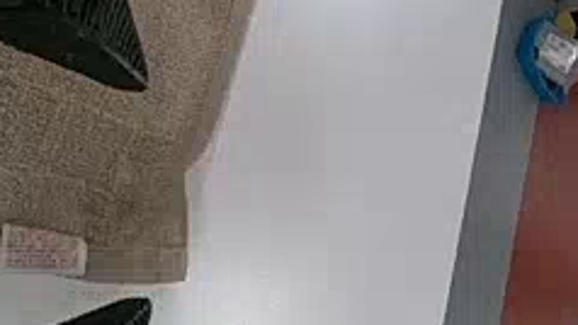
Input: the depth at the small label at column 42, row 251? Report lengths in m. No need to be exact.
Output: 0.20
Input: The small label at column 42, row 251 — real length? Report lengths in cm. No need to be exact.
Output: 3
